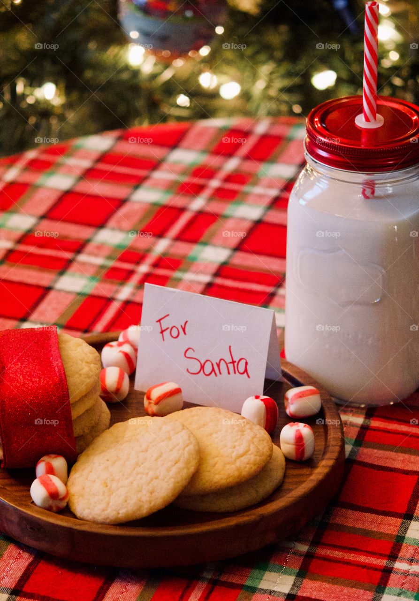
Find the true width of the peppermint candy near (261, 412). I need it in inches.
~0.9 inches
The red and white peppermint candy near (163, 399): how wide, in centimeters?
~2.3 centimeters
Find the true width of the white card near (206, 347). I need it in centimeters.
~8.6 centimeters
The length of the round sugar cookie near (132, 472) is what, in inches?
~2.9 inches
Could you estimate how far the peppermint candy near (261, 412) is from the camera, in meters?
~0.673 meters
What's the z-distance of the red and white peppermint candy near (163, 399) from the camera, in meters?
~0.684 meters
